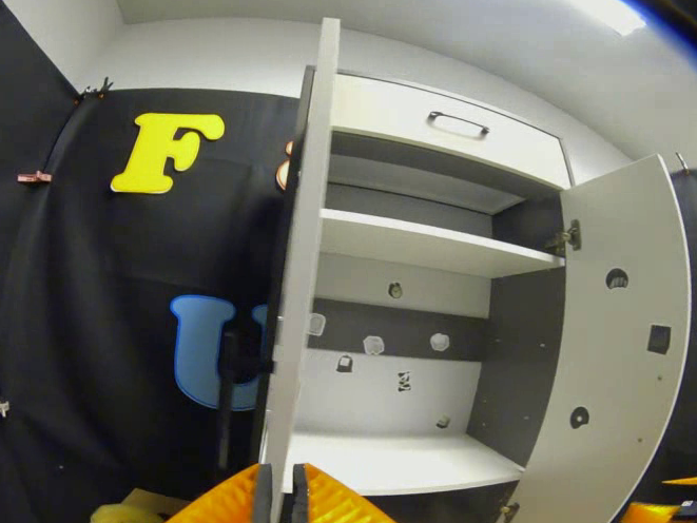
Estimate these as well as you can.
Tell me the distance from the viewpoint to the point at <434, 152>. I need it in inches.
Answer: approx. 21 inches
how far away is the point at <89, 204> from the camera in this shot
I need it in inches.
Answer: approx. 27 inches
Estimate the distance from the camera to the point at <17, 463>. I need it in inches.
Answer: approx. 17 inches
Depth to the point at <81, 343>, please. I need it in inches.
Answer: approx. 24 inches
The point at <365, 487> is it farther from camera than the point at <385, 399>?
Answer: nope
depth of the point at <342, 234>
I need it in inches.
Answer: approx. 22 inches
